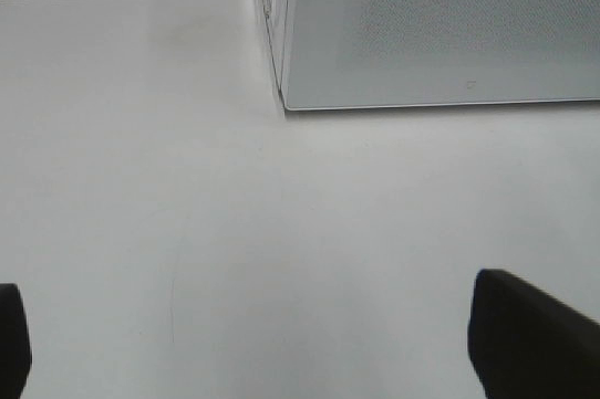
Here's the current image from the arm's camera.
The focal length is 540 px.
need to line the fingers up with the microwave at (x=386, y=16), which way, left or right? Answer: The answer is right.
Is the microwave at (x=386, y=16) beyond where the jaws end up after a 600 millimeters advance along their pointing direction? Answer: no
